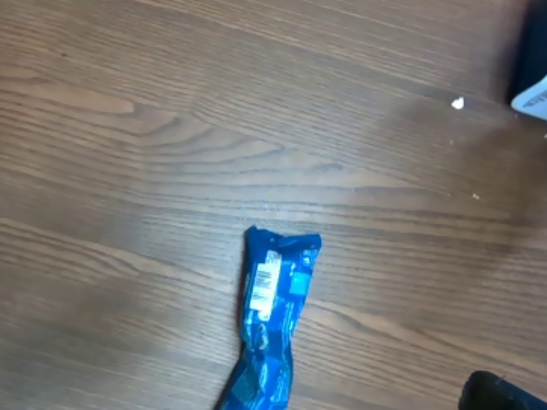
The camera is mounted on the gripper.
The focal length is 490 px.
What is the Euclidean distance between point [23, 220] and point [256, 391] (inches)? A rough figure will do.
9 inches

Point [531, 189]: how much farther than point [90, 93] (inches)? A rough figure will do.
3 inches

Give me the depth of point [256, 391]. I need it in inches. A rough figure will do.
15 inches

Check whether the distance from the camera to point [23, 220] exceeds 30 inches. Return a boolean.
false

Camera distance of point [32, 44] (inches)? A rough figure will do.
15 inches

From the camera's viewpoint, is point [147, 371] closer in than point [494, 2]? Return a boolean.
true

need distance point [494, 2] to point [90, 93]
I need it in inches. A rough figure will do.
15 inches

